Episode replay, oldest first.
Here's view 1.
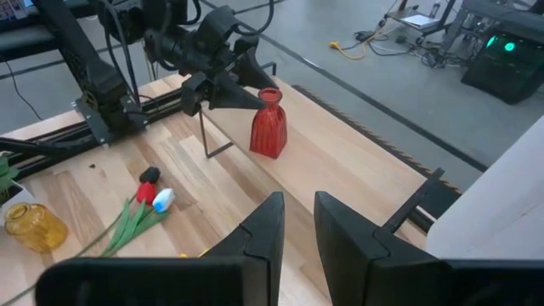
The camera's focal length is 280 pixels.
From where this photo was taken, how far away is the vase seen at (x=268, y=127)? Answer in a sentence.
The range from the camera to the vase seen at (x=268, y=127) is 0.44 m.
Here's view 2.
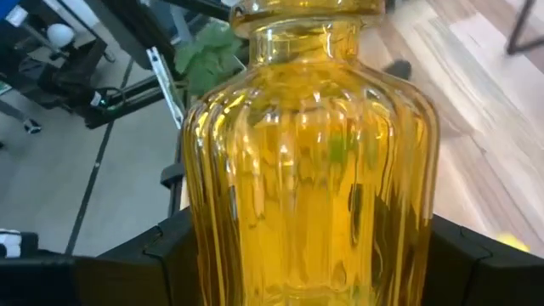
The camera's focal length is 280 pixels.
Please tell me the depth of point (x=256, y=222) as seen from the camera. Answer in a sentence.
From the lens, point (x=256, y=222) is about 0.06 m away.
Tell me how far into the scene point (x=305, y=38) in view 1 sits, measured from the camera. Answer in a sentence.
The image puts point (x=305, y=38) in view 1 at a depth of 2.93 m.
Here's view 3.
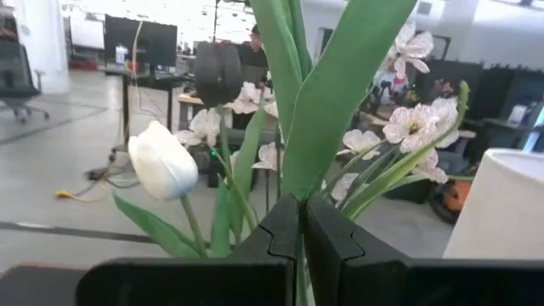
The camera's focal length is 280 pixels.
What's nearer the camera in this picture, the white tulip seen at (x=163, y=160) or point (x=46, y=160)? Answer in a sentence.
Between point (x=46, y=160) and the white tulip seen at (x=163, y=160), the nearer to the camera turns out to be the white tulip seen at (x=163, y=160).
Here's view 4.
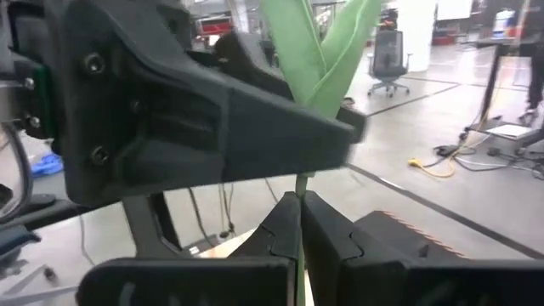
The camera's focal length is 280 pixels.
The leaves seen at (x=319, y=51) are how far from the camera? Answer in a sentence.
The scene depth at the leaves seen at (x=319, y=51) is 0.10 m.
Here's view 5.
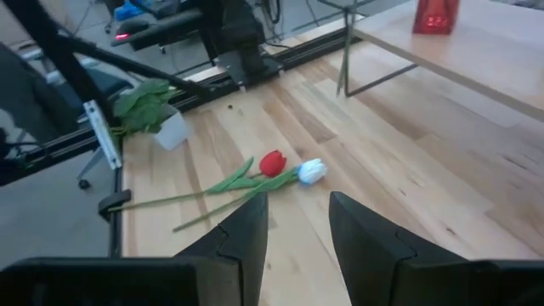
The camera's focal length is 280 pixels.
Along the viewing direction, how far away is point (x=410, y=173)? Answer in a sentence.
The depth of point (x=410, y=173) is 0.42 m.
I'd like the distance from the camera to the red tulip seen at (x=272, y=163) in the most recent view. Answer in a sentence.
The red tulip seen at (x=272, y=163) in the most recent view sits 0.46 m from the camera.
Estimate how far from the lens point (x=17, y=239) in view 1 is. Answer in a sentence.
Point (x=17, y=239) in view 1 has a depth from the camera of 0.46 m.
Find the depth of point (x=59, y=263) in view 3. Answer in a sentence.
The camera is separated from point (x=59, y=263) in view 3 by 1.62 m.
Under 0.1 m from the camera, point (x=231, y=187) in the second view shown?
Yes
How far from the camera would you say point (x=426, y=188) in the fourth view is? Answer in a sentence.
As far as I can tell, point (x=426, y=188) in the fourth view is 2.23 m from the camera.
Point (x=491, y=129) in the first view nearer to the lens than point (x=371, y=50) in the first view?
Yes
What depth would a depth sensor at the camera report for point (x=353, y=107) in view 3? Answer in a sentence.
The z-distance from the camera to point (x=353, y=107) in view 3 is 0.10 m.
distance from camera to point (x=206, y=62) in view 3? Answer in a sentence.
Point (x=206, y=62) in view 3 has a depth from the camera of 0.19 m.
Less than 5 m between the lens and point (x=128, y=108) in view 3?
Yes
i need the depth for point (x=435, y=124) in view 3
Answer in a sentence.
From the lens, point (x=435, y=124) in view 3 is about 0.18 m away.
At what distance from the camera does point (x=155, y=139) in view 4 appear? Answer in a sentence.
Looking through the camera, point (x=155, y=139) in view 4 is about 0.09 m away.
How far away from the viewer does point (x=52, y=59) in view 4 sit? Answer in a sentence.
The range from the camera to point (x=52, y=59) in view 4 is 0.07 m.
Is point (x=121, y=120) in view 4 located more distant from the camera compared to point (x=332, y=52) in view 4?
No
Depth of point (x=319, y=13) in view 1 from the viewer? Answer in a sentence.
Point (x=319, y=13) in view 1 is at a depth of 3.38 m.
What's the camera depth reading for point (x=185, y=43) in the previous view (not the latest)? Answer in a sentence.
The distance between the lens and point (x=185, y=43) in the previous view (not the latest) is 0.13 m.
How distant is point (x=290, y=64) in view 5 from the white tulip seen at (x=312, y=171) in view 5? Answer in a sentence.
Point (x=290, y=64) in view 5 lies at a distance from the white tulip seen at (x=312, y=171) in view 5 of about 0.39 m.
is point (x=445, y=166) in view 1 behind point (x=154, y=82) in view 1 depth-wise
Yes
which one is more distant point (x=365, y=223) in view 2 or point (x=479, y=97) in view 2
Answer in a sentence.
Ranking point (x=365, y=223) in view 2 and point (x=479, y=97) in view 2 by depth, the farther comes out as point (x=479, y=97) in view 2.
